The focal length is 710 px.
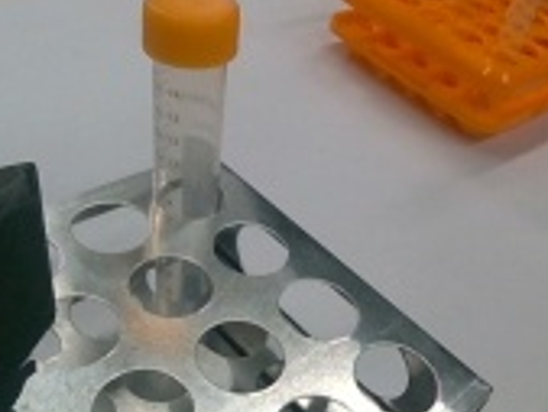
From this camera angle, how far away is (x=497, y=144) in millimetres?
380

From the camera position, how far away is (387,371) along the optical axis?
15.9 cm

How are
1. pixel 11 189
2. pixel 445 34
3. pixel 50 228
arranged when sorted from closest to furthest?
pixel 11 189 → pixel 50 228 → pixel 445 34

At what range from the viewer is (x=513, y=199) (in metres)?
0.34

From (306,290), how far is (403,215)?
0.502 ft

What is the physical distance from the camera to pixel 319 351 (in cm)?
15.2

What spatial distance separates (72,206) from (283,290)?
55 mm

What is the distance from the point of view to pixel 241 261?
0.19m

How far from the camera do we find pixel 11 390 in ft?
0.27

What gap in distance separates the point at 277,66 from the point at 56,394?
293 mm

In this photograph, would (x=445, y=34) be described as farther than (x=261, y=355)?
Yes

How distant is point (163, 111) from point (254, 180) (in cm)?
15.9

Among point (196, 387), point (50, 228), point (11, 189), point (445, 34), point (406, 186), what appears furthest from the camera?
point (445, 34)

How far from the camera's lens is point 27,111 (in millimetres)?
324

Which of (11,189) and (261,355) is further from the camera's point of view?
(261,355)

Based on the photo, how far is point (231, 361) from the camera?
0.15 m

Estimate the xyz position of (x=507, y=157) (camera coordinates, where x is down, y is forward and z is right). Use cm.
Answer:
(-2.6, 37.2, 12.6)

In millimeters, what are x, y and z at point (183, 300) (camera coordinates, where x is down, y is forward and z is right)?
(21, 157, -20)

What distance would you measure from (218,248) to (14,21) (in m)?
0.26

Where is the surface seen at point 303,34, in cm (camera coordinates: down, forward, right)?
(-10.8, 43.8, 1.9)

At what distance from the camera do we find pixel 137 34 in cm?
39.7

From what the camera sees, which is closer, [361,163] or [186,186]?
[186,186]
